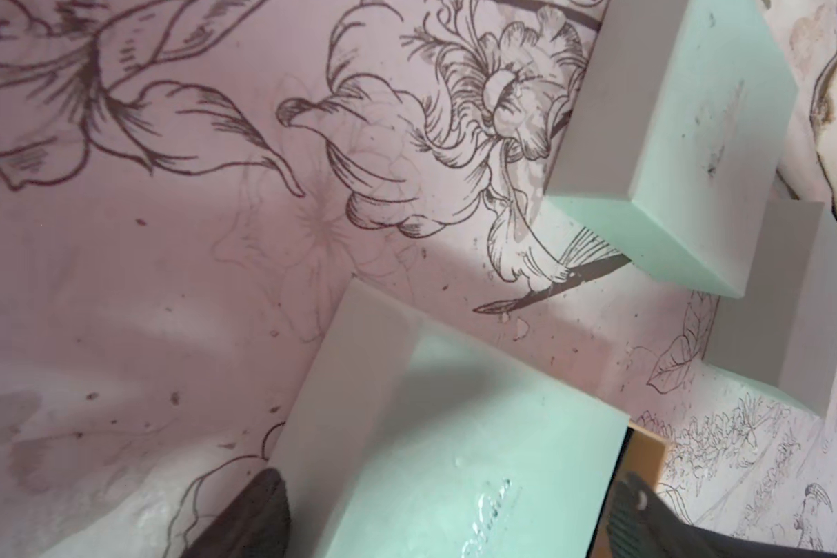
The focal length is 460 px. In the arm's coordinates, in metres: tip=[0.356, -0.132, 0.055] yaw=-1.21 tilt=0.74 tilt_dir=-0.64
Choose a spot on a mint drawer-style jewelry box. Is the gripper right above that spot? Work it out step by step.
Mint drawer-style jewelry box: at (675, 135)
Where the gripper would land: (429, 478)
Gap right in the picture ≈ 0.094 m
Gap up in the picture ≈ 0.074 m
Picture right, in the arm's axes = (cos(yaw), sin(yaw)) = (cos(-1.21), sin(-1.21)) = (0.353, -0.936)
Picture up, in the arm's axes = (-sin(yaw), cos(yaw)) = (0.936, 0.353)
Move = gap right × picture right + gap up × picture up = 0.094 × (0.353, -0.936) + 0.074 × (0.936, 0.353) = (0.102, -0.062) m
Goal = tip + move = (0.356, -0.132) + (0.102, -0.062) = (0.458, -0.194) m
Length of the move = √(0.102² + (-0.062)²) = 0.119 m
Lined up (within 0.02 m)? 0.119 ≥ 0.02, so no
